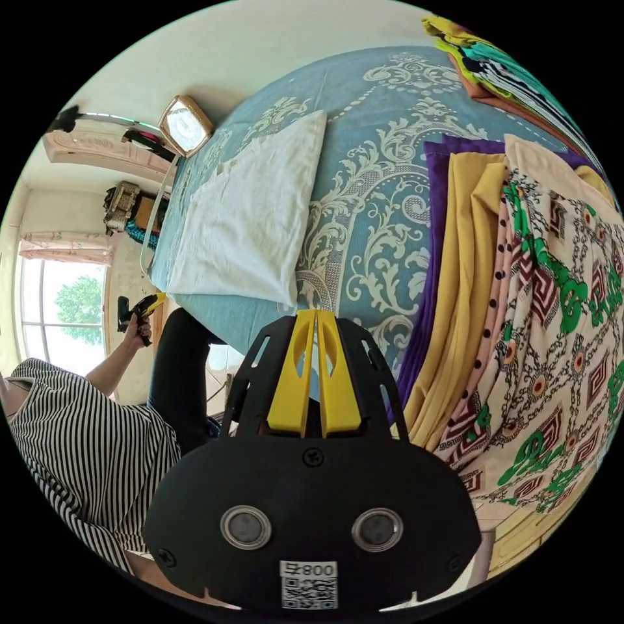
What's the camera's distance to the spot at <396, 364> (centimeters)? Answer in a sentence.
The estimated depth of the spot at <396, 364> from the camera is 21.5 cm.
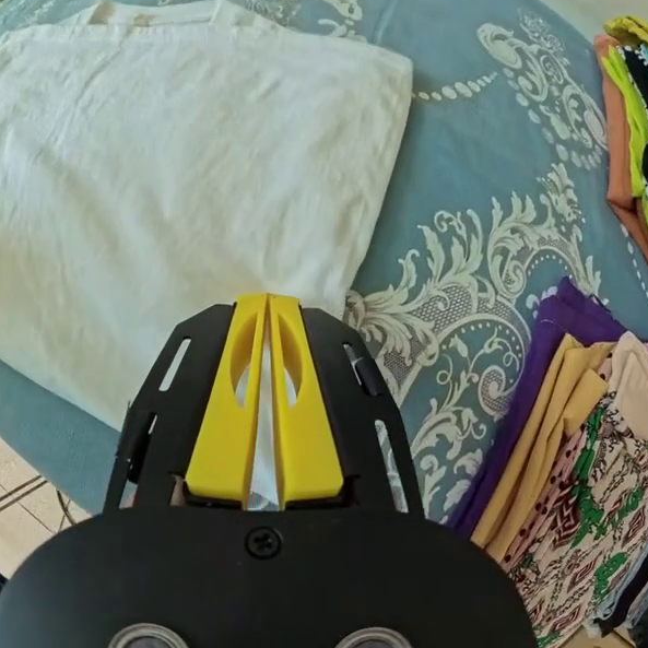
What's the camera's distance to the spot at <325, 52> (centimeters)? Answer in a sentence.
The estimated depth of the spot at <325, 52> from the camera is 27.1 cm.
